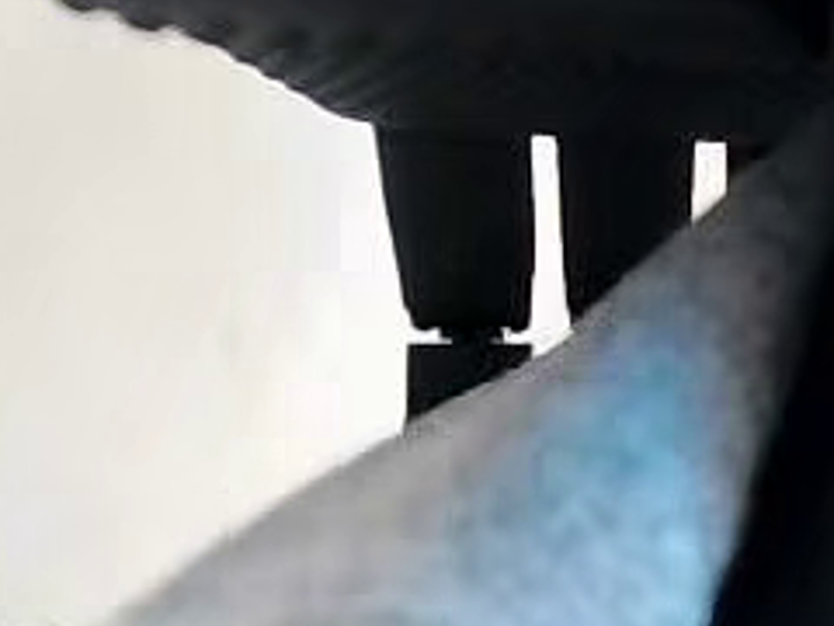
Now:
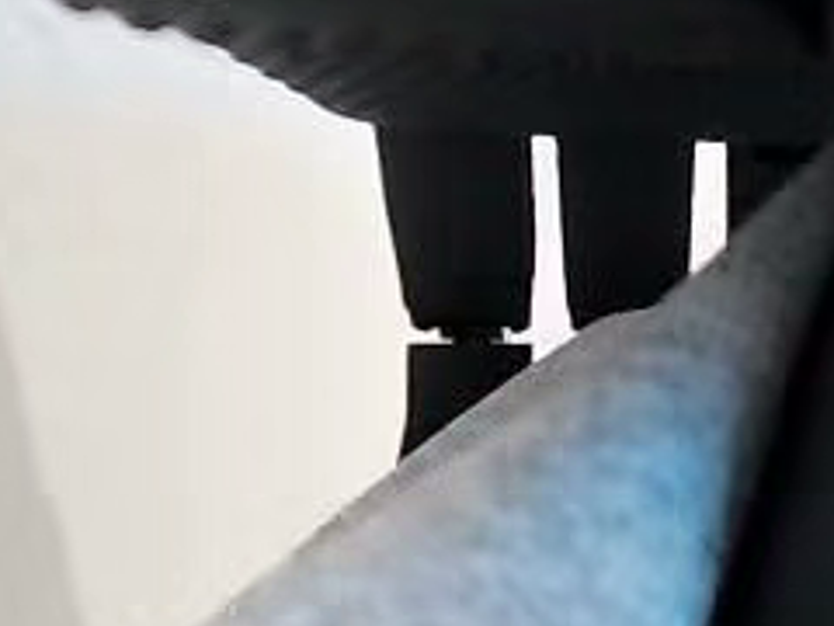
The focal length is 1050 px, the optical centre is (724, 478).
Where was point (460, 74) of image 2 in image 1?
on the gripper
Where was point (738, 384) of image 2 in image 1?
moved
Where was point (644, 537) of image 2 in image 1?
moved
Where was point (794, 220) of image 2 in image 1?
on the gripper
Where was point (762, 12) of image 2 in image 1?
on the gripper
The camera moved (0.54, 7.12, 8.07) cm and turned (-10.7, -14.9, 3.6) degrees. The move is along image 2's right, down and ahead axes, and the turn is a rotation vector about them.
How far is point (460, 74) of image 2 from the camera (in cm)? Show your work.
Same point in image 1: it moves with the camera, so can't triangulate
Depth by eye ≈ 6.9 cm
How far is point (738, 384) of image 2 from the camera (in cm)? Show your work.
Same point in image 1: it moved, so can't triangulate
Depth by eye ≈ 6.8 cm
